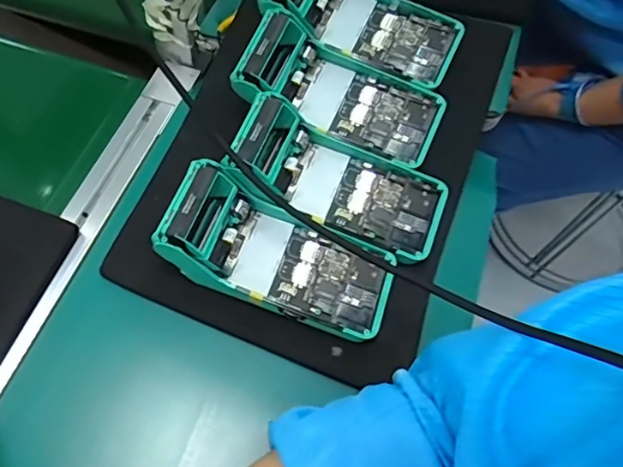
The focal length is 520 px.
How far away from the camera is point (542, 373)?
289 millimetres

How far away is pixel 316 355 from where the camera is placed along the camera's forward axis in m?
0.397

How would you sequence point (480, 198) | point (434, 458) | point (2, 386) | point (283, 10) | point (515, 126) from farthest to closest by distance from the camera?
point (515, 126)
point (480, 198)
point (283, 10)
point (2, 386)
point (434, 458)

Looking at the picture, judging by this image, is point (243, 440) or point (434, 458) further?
point (243, 440)

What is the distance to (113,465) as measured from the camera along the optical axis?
0.395 m

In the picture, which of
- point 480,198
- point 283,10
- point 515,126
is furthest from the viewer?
point 515,126

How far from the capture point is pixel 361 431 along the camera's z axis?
1.025ft

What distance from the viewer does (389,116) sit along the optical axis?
0.459m

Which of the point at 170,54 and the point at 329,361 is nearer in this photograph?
the point at 329,361

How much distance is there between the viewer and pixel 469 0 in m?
0.529

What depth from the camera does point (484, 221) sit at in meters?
0.511

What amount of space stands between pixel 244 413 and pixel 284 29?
1.047ft

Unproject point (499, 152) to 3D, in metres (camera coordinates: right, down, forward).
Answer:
(0.260, -0.119, 0.788)

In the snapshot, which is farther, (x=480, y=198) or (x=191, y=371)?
(x=480, y=198)

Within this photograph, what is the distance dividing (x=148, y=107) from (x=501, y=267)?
36.45 inches

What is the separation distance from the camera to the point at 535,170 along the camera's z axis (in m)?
0.778

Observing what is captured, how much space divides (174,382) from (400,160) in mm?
262

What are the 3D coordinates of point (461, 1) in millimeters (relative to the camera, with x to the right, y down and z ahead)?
(145, -231, 530)

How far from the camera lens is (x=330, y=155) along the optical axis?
455 mm

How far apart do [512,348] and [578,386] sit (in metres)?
0.040

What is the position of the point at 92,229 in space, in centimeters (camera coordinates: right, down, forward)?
(-19.4, -0.3, 44.0)

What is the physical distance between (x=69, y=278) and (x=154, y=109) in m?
0.186

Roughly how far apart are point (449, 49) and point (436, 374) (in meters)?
0.283
